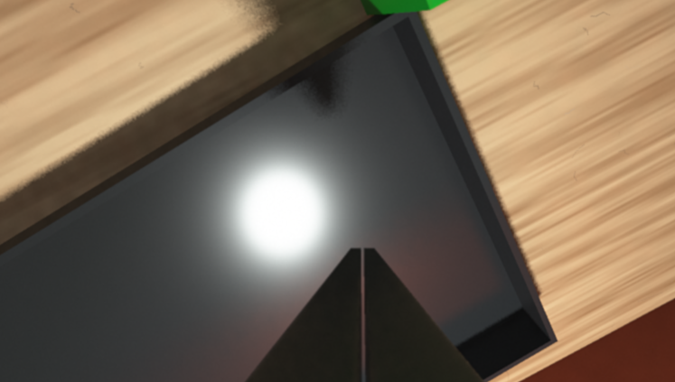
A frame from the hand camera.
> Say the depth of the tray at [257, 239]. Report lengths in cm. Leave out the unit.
18.8
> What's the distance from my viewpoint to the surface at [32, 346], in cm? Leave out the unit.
18.9
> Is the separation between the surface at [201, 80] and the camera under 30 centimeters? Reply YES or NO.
YES
